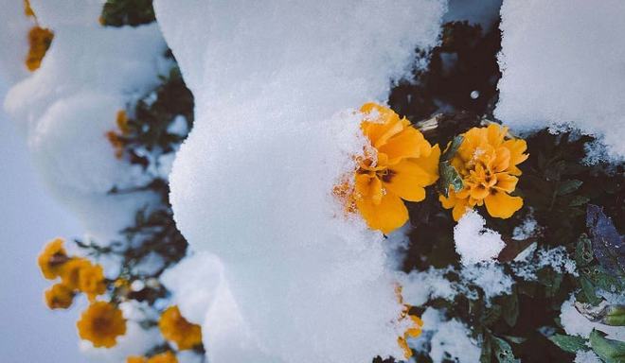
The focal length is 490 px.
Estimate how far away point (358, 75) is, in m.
0.240
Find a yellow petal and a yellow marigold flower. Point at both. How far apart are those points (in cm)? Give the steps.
Yellow petal: pixel (383, 213), depth ≈ 18.5 cm
Yellow marigold flower: pixel (390, 168), depth ≈ 18.5 cm
Offset across the image ≈ 1.7 cm
Depth offset = 18.5 - 18.5 = 0.0 cm
Distance = √(offset across the image² + depth offset²) = √(1.7² + 0.0²) = 1.7 cm
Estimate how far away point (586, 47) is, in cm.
20.5
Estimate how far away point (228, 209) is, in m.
0.208
